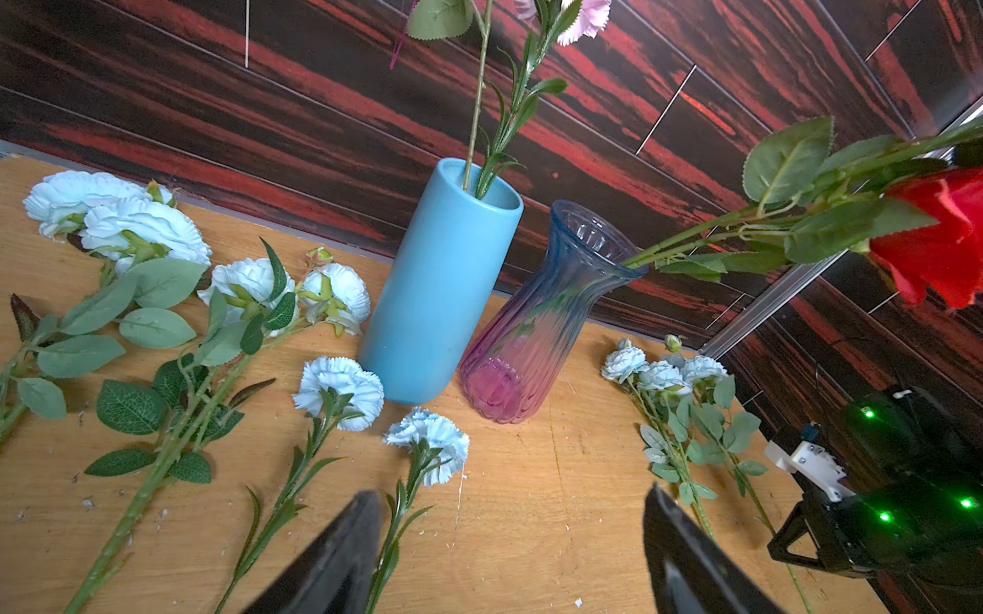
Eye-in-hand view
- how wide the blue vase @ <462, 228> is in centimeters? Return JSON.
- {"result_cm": 8.1}
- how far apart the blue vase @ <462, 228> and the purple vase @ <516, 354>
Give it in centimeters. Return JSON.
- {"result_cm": 14.1}
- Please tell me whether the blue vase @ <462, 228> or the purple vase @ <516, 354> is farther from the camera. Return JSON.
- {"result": "purple vase"}
